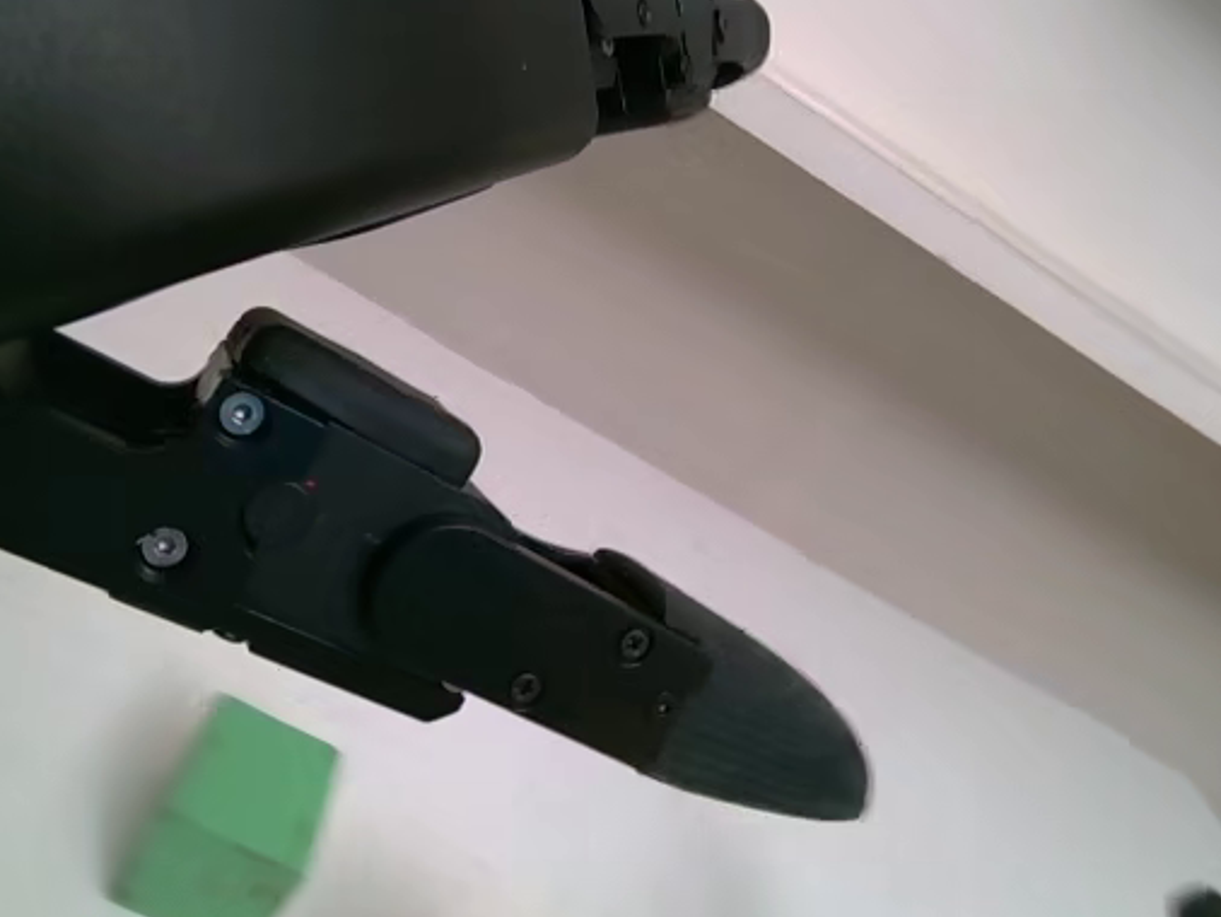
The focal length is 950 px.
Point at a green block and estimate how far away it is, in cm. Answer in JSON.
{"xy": [225, 853], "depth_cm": 26.0}
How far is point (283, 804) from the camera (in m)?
0.272
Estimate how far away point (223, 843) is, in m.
0.259
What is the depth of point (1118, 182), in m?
0.567
